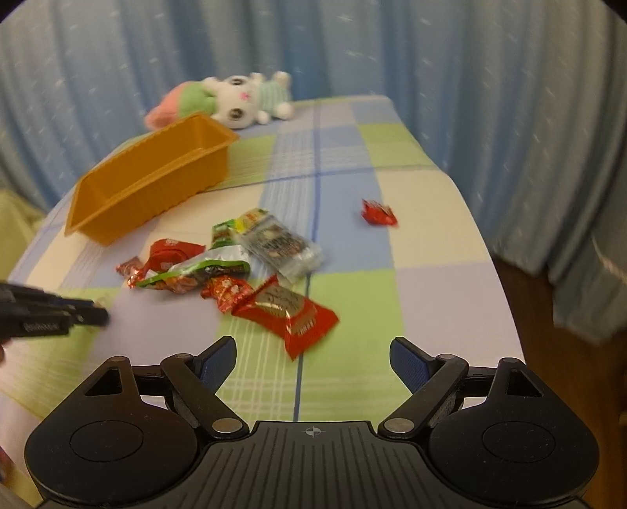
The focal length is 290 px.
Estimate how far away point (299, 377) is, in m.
0.198
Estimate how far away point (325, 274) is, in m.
0.261
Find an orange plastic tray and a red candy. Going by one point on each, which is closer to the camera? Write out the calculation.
Orange plastic tray: at (147, 193), depth: about 33.1 cm
Red candy: at (375, 212), depth: about 28.8 cm
Depths: 28.8 < 33.1
Closer to the camera: red candy
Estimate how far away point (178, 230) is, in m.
0.342
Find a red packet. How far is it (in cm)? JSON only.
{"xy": [284, 311], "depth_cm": 20.4}
